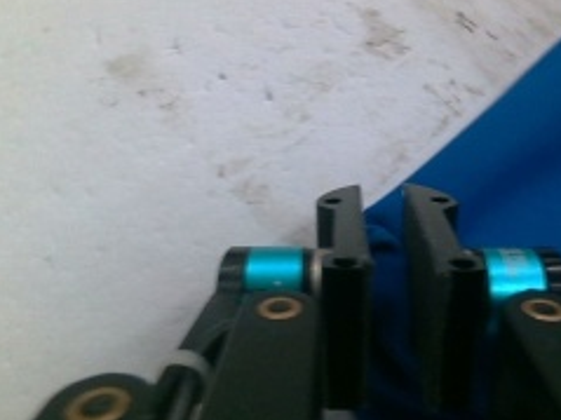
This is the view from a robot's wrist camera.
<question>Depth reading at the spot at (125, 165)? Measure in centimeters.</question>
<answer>12.7 cm</answer>
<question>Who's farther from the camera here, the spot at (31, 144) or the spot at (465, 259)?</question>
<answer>the spot at (31, 144)</answer>
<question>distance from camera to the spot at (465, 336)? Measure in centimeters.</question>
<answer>7.8 cm</answer>
